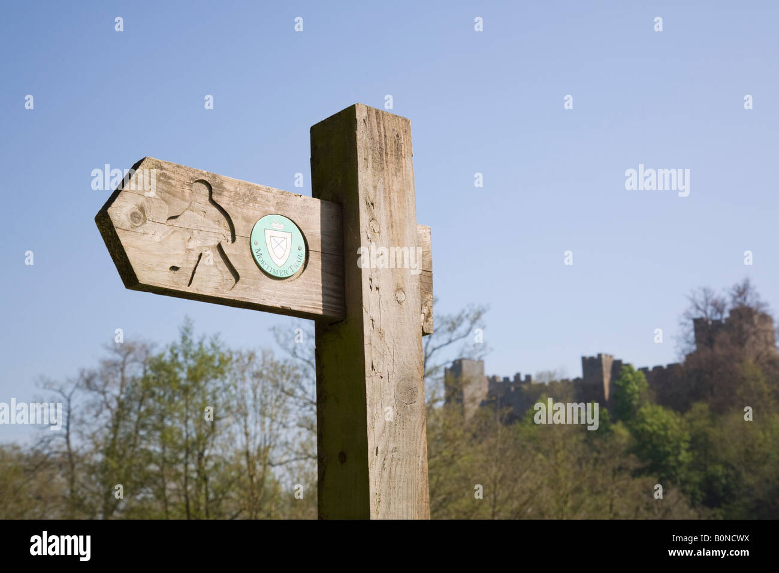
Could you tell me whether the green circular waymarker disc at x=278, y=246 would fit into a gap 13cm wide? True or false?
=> True
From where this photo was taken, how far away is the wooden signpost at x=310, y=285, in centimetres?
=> Roughly 124.5cm
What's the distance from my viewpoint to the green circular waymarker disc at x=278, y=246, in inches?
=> Roughly 48.4in
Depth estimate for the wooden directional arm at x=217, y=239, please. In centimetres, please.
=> Roughly 117.7cm
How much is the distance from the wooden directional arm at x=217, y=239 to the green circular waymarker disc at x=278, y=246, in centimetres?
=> Roughly 7.9cm
